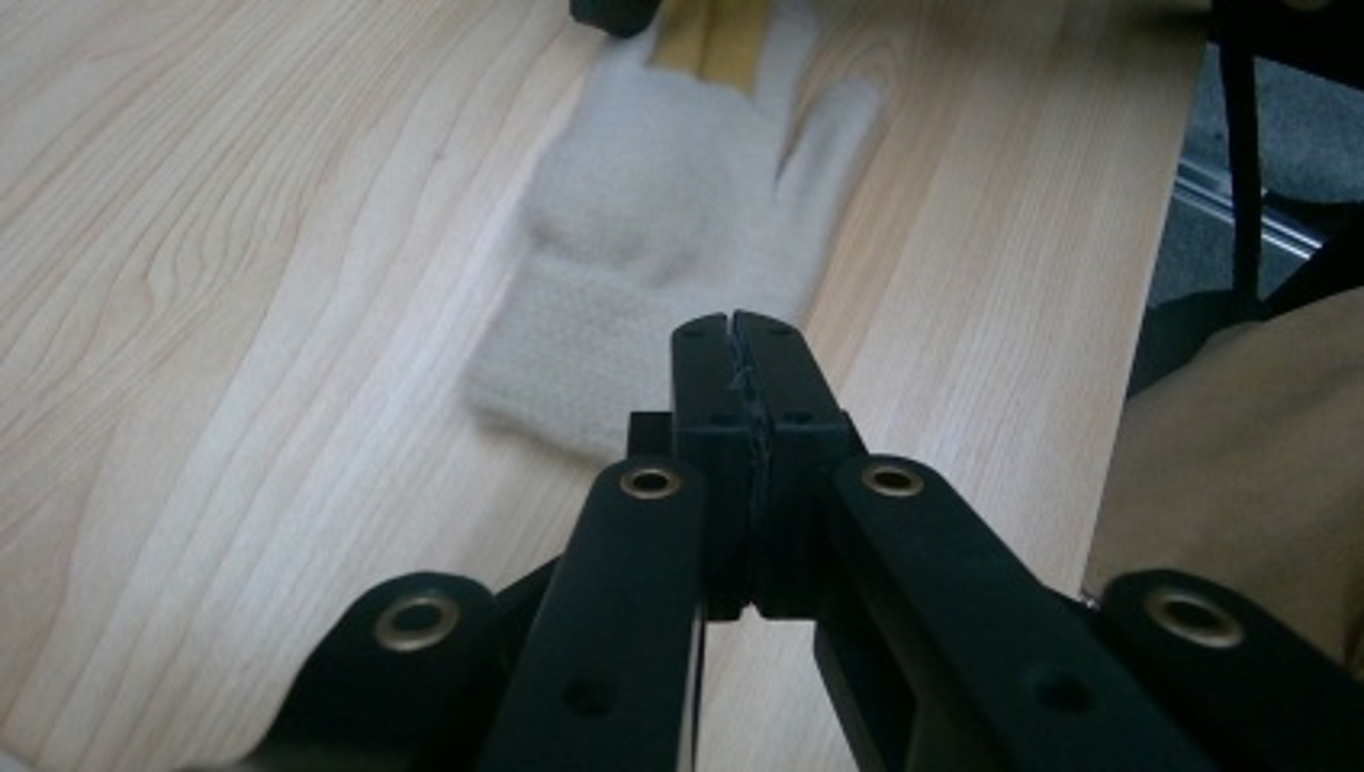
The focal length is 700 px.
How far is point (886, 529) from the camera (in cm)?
6.9
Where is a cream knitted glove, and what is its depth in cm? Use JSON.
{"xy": [680, 217], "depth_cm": 23.2}
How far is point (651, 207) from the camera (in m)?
0.232
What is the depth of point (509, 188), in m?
0.230
